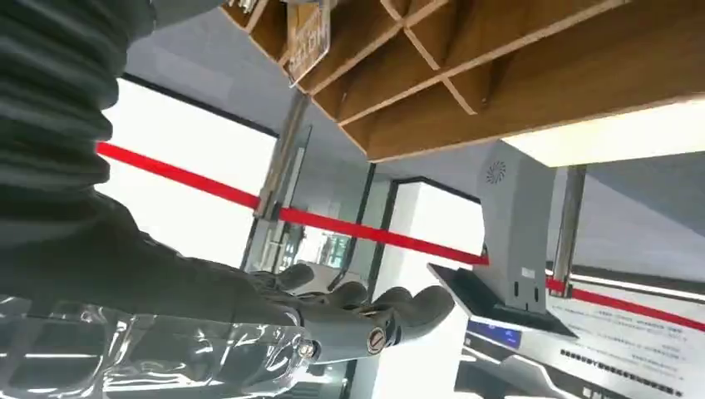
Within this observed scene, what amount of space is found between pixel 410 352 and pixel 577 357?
4.621m

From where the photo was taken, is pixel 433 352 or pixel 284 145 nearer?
pixel 284 145

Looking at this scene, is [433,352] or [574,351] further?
[574,351]

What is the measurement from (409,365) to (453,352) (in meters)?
0.493

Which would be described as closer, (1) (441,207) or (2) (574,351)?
(1) (441,207)

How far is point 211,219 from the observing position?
2.879m

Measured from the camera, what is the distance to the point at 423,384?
3.128 metres

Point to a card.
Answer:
(308, 38)

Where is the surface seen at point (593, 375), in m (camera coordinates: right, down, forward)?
(3.911, 2.827, 5.809)

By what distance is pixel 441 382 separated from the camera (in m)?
3.210

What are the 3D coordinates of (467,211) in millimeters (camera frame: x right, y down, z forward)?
(1154, 93, 3641)

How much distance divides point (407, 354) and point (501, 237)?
2199mm

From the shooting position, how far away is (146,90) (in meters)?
2.613

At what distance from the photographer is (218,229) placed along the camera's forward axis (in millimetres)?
2894

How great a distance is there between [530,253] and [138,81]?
2779 mm

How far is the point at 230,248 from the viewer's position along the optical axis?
9.601ft

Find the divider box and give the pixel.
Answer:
[465, 75]

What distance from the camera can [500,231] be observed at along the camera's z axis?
4.124ft

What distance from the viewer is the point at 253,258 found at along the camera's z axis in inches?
123.19
